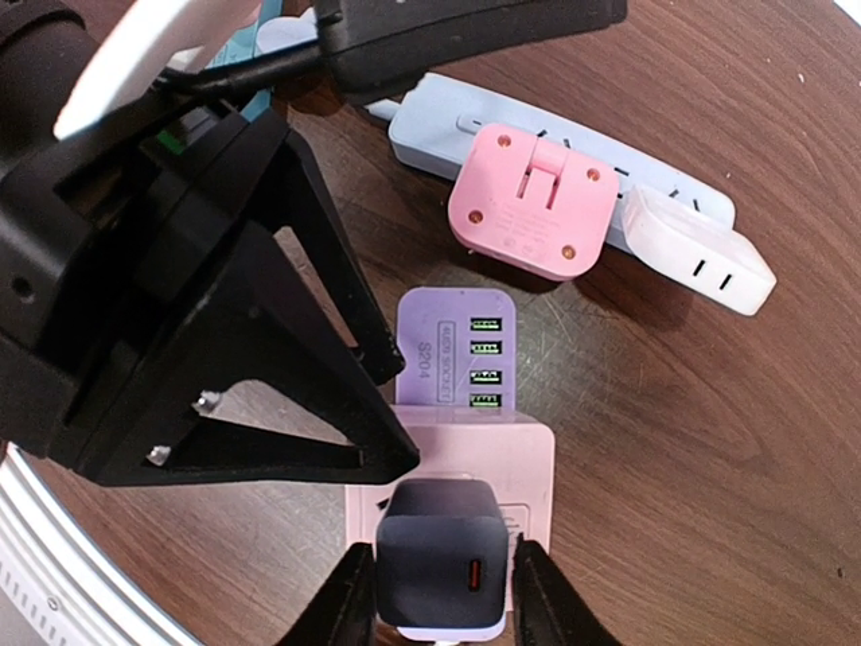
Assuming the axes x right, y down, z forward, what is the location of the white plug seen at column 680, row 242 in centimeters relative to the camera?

(8.4, -2.7, 14.2)

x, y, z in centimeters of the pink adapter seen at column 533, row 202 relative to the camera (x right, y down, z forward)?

(3.9, -4.8, 17.8)

